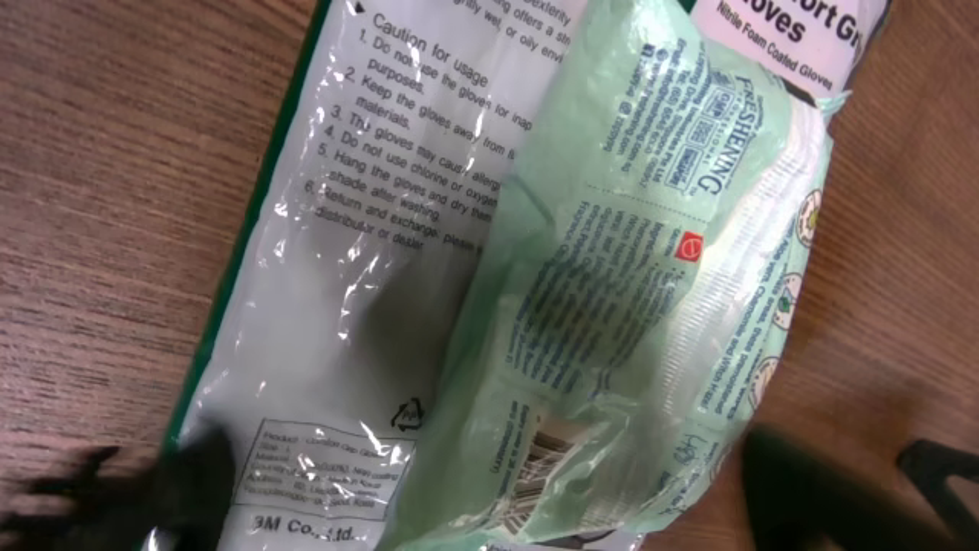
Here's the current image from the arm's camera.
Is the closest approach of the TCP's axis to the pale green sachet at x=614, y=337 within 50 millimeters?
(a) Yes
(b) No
(a)
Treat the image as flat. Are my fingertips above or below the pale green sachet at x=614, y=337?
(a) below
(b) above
(a)
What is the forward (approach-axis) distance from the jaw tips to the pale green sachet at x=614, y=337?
0.9 centimeters
